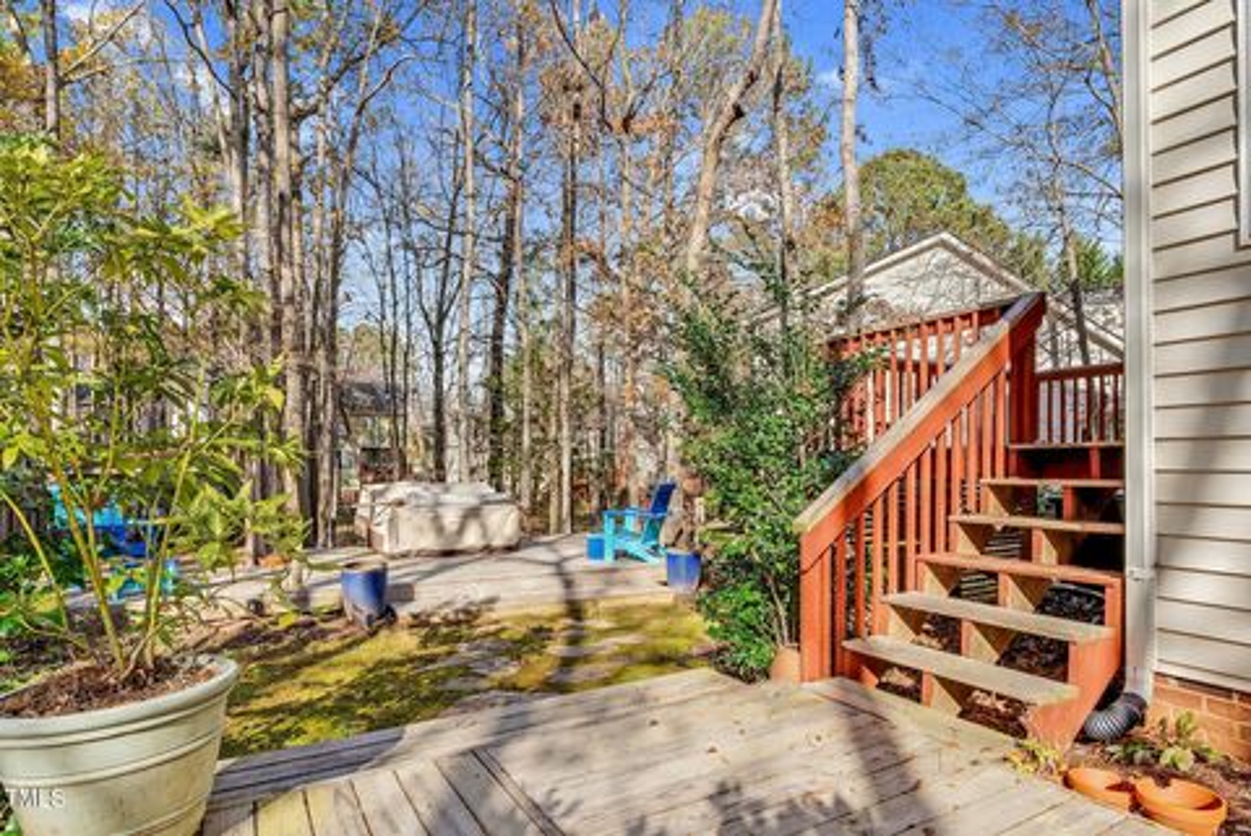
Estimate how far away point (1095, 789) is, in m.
2.225
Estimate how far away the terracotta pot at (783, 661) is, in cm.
321.3
